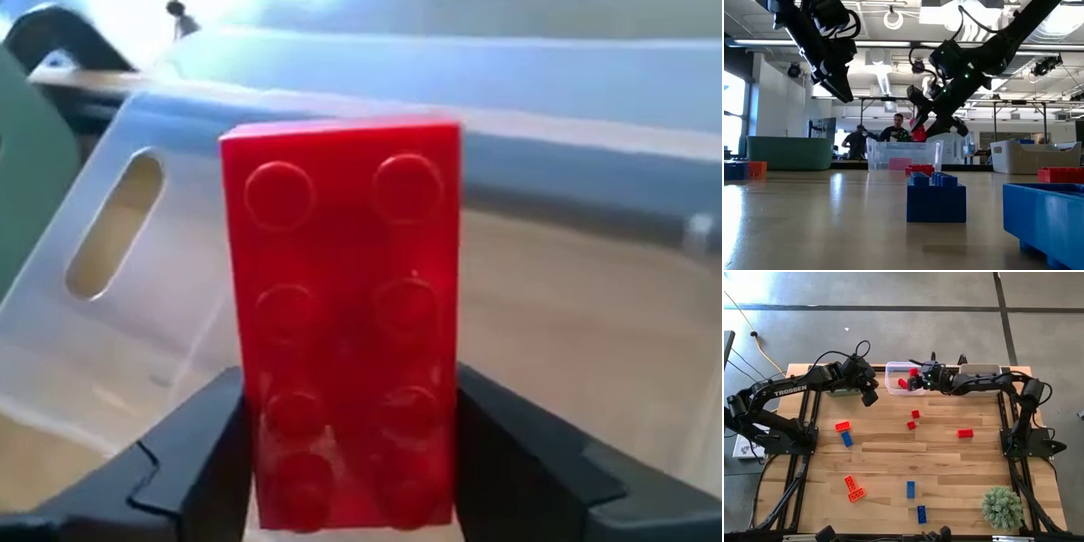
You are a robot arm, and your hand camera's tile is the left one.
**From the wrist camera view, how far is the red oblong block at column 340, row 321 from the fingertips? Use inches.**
1.1 inches

